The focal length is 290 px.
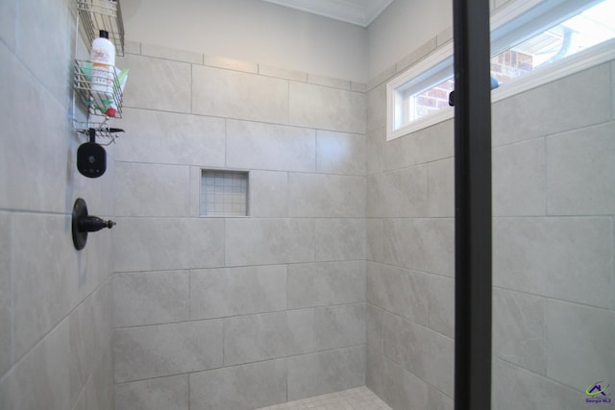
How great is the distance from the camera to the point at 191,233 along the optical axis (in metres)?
1.72

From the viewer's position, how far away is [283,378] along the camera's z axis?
1.90 m

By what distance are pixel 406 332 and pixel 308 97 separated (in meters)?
1.66

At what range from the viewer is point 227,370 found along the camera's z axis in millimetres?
1772

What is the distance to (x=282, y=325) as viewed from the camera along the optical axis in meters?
1.91

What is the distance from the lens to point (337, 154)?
211 cm

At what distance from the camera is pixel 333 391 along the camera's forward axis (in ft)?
6.64

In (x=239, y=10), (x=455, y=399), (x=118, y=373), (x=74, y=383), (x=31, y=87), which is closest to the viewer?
(x=455, y=399)

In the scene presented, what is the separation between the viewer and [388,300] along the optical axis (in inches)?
75.4

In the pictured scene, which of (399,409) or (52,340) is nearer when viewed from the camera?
(52,340)

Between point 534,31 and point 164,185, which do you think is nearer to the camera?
point 534,31

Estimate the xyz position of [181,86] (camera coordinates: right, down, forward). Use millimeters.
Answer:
(-753, -704, 1722)

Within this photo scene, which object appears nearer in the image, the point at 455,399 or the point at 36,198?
the point at 455,399

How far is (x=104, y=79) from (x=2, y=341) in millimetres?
673

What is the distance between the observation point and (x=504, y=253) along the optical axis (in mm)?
748

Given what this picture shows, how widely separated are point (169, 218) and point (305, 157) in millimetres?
943

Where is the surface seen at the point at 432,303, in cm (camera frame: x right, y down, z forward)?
(68, 54, 157)

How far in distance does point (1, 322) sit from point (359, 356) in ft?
6.79

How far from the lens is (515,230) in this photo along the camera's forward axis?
100cm

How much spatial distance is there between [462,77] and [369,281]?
1.83m

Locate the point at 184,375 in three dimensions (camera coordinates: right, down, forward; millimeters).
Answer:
(-719, 996, 1683)

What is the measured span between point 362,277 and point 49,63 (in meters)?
1.98

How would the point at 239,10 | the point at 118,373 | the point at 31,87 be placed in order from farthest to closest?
1. the point at 239,10
2. the point at 118,373
3. the point at 31,87
